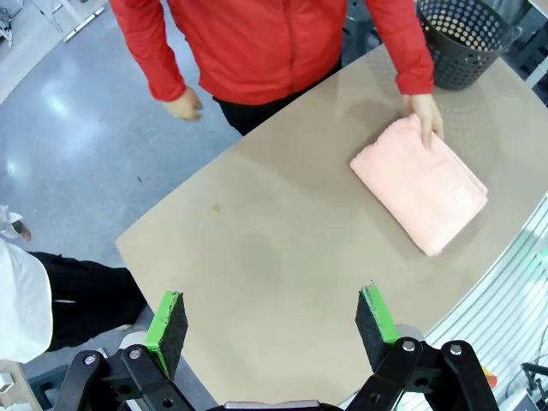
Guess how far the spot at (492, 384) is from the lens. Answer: about 53.3 centimetres
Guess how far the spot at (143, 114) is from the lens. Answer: about 184.6 centimetres
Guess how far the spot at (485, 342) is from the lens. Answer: about 65.7 centimetres
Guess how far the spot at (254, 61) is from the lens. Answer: about 59.2 centimetres
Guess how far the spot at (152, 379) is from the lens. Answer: about 8.8 centimetres
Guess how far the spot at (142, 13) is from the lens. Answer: about 43.6 centimetres
